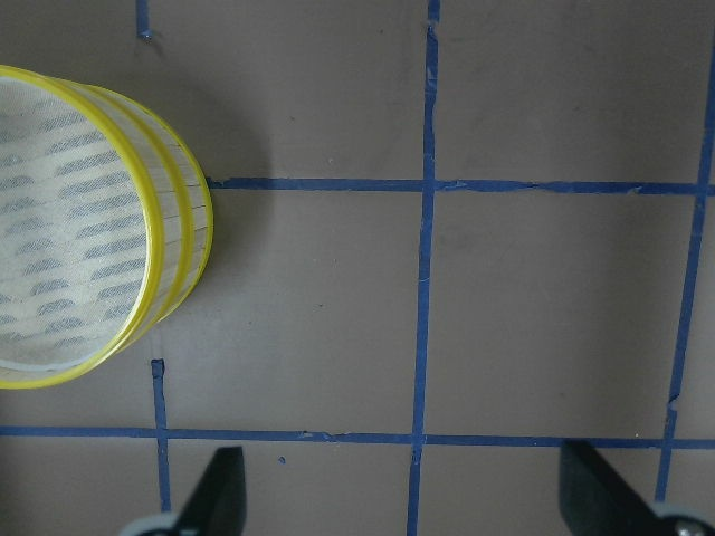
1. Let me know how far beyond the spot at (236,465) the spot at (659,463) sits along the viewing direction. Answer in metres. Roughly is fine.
0.36 m
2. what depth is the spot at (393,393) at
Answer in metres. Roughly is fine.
0.49 m
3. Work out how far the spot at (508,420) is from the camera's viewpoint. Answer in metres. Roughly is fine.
0.49 m
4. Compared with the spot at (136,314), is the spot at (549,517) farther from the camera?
yes
